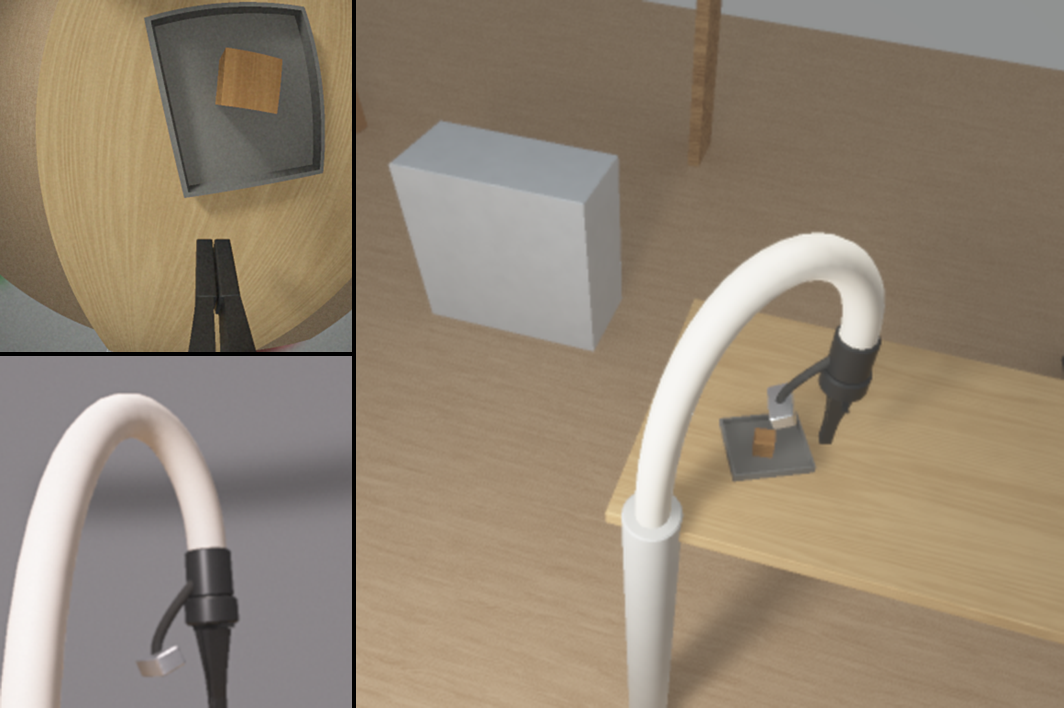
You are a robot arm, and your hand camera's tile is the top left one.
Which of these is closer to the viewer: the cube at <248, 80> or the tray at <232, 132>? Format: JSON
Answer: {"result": "cube"}
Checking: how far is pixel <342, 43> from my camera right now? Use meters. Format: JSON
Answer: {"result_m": 0.08}
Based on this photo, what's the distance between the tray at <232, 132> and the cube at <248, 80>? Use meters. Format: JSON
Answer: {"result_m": 0.05}
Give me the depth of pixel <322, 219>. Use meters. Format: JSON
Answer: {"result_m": 0.15}
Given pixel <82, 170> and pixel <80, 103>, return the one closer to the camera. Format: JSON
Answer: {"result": "pixel <80, 103>"}
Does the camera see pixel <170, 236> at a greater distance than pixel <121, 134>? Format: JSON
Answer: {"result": true}
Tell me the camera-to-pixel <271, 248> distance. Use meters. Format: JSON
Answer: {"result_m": 0.17}
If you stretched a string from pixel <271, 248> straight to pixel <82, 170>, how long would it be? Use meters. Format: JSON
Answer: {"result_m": 0.21}
